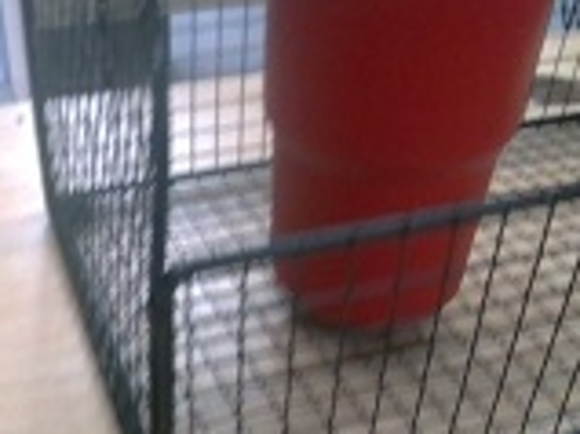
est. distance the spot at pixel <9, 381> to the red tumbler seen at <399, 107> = 0.163 meters.
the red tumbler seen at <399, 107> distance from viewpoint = 0.233 meters.
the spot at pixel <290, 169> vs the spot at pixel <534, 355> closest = The spot at pixel <290, 169>.
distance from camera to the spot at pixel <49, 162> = 0.333 meters.
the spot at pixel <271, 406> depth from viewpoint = 0.270 meters.
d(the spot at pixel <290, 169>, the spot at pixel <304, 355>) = 0.073 meters.
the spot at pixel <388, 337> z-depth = 0.306 meters.
